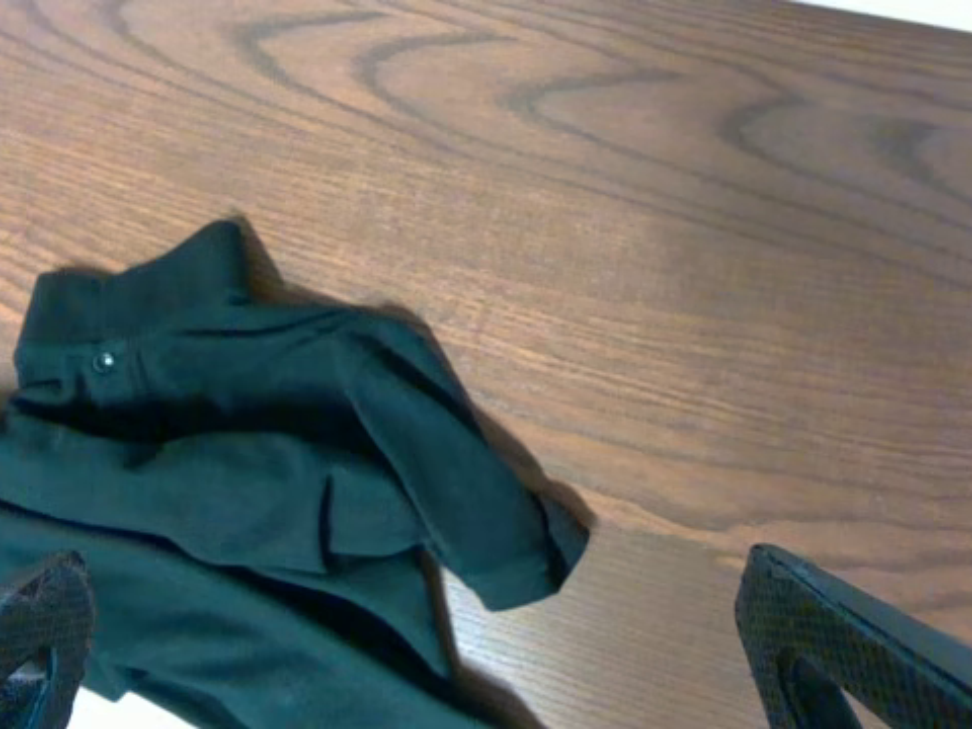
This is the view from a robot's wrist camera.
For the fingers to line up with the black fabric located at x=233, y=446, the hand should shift 0.101 meters left.
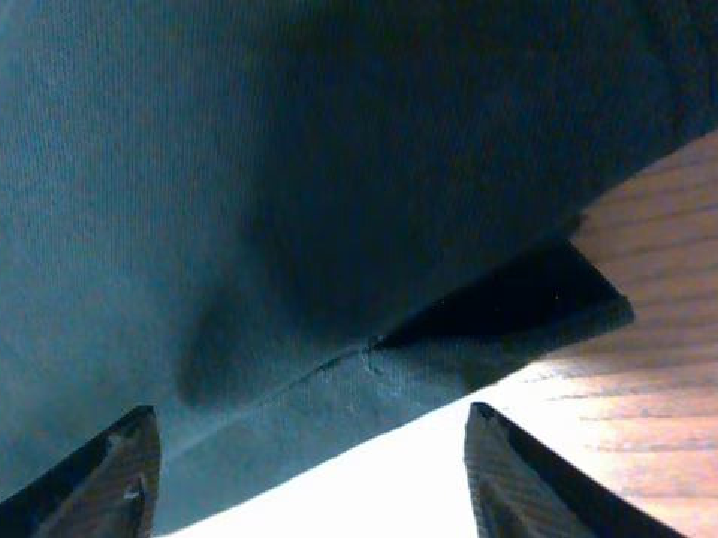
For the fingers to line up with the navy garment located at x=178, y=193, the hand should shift 0.032 meters left.
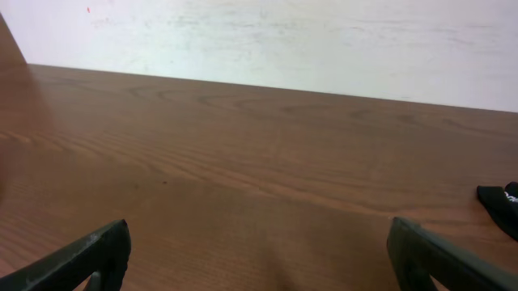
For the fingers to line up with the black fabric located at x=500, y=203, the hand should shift 0.291 meters right.
